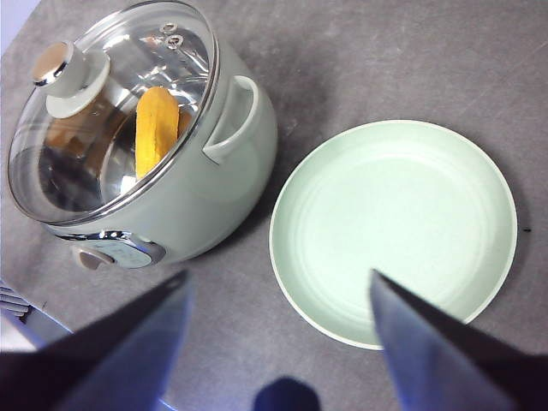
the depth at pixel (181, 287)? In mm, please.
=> ~117 mm
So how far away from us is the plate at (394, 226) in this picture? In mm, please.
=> ~339 mm
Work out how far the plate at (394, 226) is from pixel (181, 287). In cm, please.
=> ~25.7 cm
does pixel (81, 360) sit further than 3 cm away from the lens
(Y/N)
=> Y
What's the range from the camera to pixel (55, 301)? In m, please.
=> ~0.487 m
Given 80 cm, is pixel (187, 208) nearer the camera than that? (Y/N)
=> Y
